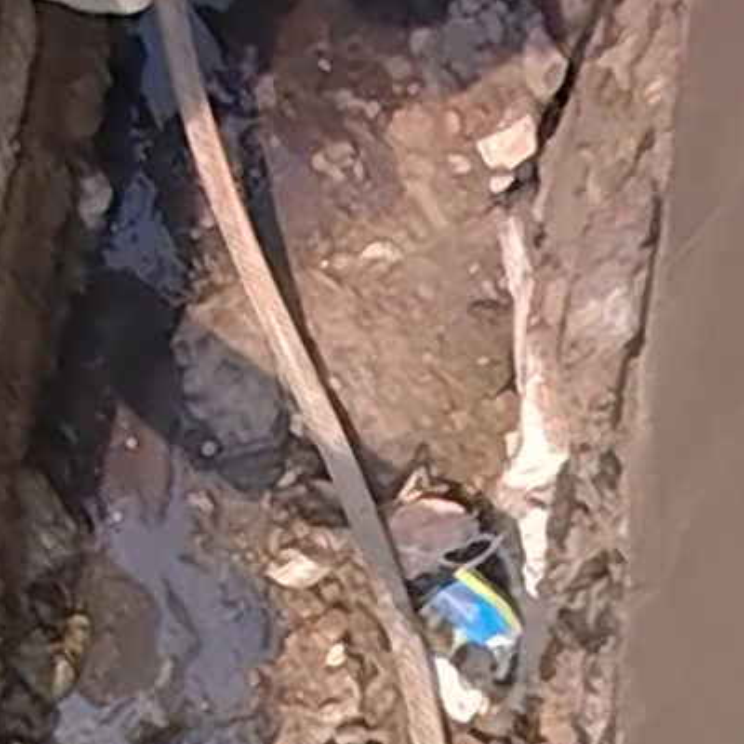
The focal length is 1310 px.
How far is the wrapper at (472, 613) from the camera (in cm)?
90.3
